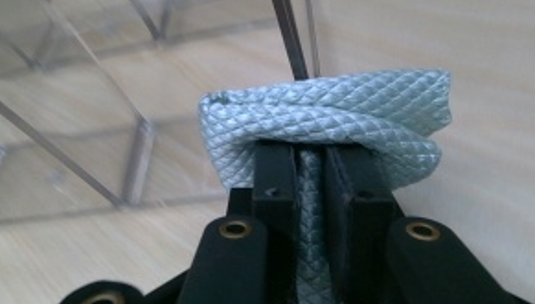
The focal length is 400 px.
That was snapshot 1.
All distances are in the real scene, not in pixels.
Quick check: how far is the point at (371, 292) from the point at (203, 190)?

9.2 centimetres

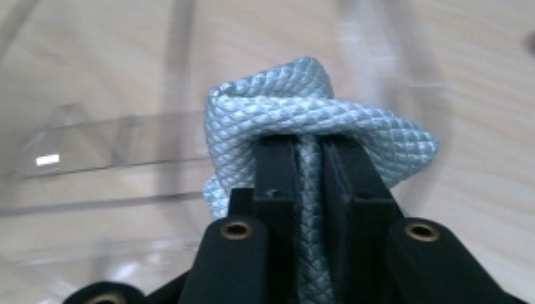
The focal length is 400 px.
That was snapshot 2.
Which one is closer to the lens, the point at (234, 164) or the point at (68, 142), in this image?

the point at (234, 164)

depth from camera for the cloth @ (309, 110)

9.2 centimetres

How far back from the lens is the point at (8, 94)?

34.6 centimetres

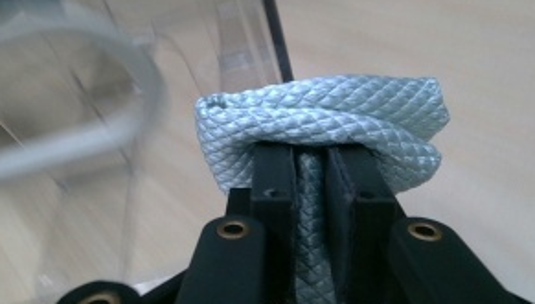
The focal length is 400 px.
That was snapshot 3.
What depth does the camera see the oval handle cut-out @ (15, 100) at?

32.1 centimetres

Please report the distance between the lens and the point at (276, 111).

9.3 centimetres

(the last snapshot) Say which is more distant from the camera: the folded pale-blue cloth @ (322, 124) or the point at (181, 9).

the point at (181, 9)

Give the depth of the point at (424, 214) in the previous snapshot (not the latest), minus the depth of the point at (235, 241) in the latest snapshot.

18.0 centimetres

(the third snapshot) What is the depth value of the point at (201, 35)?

32.3 centimetres

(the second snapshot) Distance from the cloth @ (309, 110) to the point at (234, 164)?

2.4 centimetres

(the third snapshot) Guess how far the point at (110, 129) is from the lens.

26.8 centimetres

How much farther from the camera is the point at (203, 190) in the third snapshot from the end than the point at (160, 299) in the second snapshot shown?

9.0 centimetres

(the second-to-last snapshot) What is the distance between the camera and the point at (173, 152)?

29.2 centimetres

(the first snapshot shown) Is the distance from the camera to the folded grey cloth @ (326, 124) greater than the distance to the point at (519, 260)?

no

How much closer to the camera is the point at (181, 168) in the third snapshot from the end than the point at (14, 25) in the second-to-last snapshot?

24.8 centimetres

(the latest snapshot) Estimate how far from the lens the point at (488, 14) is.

26.2 centimetres

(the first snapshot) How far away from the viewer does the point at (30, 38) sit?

26.1 centimetres

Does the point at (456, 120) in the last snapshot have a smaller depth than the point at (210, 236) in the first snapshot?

no

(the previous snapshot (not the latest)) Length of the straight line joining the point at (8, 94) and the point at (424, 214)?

34.9 centimetres

